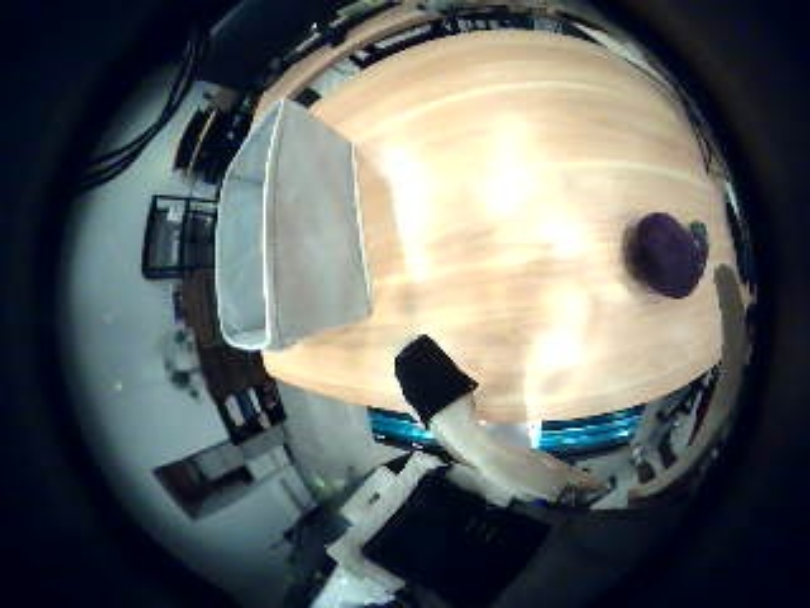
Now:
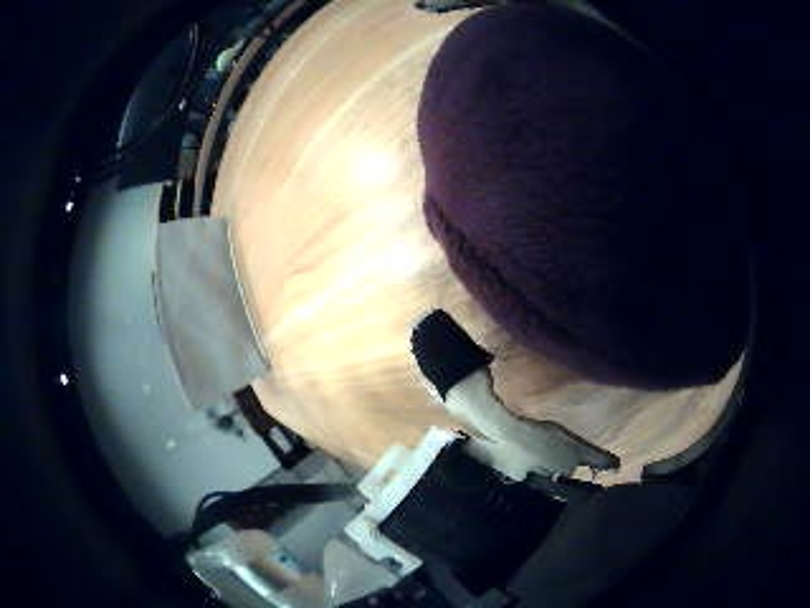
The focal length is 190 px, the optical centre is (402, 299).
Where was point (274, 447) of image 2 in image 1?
[226, 417]
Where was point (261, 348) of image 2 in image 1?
[369, 290]
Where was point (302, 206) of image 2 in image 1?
[544, 192]
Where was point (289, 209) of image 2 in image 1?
[527, 186]
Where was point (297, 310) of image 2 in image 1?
[503, 256]
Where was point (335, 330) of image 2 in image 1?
[547, 277]
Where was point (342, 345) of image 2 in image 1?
[549, 289]
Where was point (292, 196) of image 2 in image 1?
[533, 180]
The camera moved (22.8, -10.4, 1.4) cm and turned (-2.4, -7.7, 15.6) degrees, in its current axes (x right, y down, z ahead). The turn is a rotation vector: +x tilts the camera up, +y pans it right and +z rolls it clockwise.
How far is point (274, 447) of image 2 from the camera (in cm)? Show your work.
In image 1: (226, 417)
Lens distortion: too large to triangulate
Depth by eye ~ 162.9 cm
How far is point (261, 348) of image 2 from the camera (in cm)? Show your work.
In image 1: (369, 290)
Lens distortion: too large to triangulate
Depth by eye ~ 28.2 cm
